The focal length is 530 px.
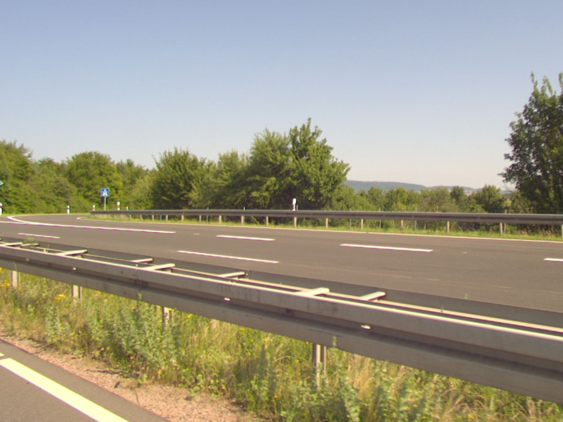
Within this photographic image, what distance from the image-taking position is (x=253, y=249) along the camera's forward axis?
15.6m

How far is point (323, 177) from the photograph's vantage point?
28893 millimetres

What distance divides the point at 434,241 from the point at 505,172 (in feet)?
23.6

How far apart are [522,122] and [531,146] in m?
0.99

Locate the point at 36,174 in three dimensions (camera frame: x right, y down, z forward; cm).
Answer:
(-3251, -480, 7433)

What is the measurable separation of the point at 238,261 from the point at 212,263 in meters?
0.63

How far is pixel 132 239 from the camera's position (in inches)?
765

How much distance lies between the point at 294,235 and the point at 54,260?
404 inches

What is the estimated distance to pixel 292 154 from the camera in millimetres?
32490

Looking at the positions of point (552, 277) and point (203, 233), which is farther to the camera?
point (203, 233)

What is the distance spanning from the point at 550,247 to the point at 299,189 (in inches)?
698

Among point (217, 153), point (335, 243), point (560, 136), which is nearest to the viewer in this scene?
point (335, 243)

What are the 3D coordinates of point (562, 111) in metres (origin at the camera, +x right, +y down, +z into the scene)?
(11.03, -3.80, 19.84)

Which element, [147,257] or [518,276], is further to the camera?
[147,257]

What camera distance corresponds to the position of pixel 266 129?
31.8m

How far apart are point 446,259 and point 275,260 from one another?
404cm

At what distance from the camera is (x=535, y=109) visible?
20.6 metres

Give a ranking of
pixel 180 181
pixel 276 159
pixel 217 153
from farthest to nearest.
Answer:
pixel 180 181
pixel 217 153
pixel 276 159

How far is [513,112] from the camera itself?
67.8ft

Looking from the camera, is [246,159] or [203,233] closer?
[203,233]

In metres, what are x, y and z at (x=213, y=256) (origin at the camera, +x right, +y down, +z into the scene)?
(-1.74, 1.14, 14.17)

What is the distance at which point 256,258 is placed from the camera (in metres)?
13.5

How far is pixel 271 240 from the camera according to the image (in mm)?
17731
